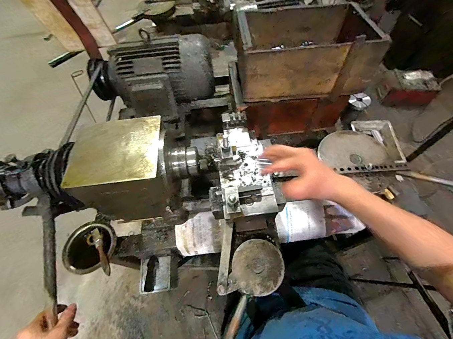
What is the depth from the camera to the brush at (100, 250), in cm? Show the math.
Edges: (94, 229), (108, 276)
Real span across the view: about 12.8 cm
Span in the image = sqrt((108 - 94)^2 + (276 - 229)^2) = 49 px
Focal length: about 210 px
Depth = focal length * real span / span in the image = 210 * 12.8 / 49 = 54.9 cm
